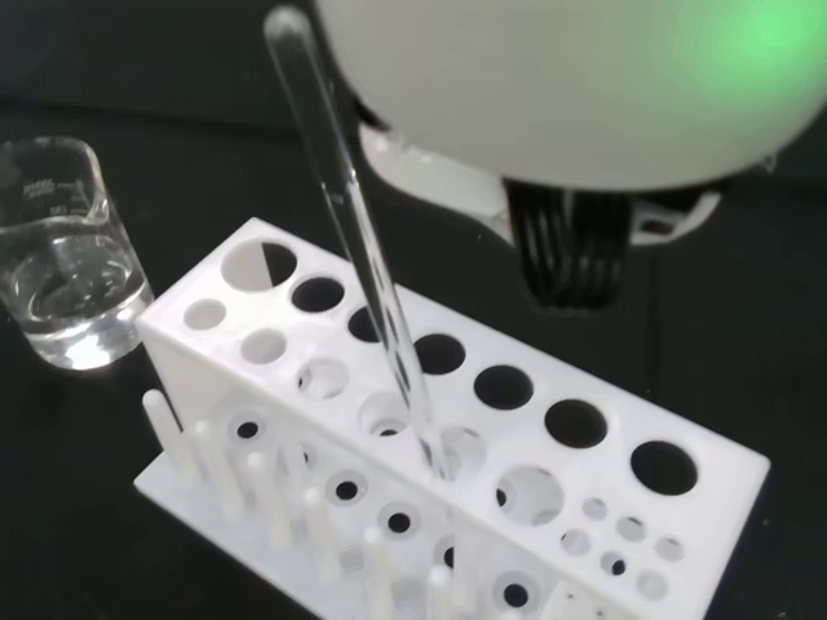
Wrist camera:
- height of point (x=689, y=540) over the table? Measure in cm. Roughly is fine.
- Approx. 9 cm.
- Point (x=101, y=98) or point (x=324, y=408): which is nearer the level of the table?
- Point (x=101, y=98).
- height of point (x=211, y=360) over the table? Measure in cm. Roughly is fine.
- Approx. 9 cm.
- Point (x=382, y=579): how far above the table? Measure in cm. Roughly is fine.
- Approx. 4 cm.
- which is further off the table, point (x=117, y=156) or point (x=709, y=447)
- Point (x=709, y=447).
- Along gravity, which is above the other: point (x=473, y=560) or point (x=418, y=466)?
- Point (x=418, y=466).
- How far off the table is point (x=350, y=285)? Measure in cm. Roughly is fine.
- Approx. 9 cm.
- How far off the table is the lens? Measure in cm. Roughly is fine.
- Approx. 32 cm.
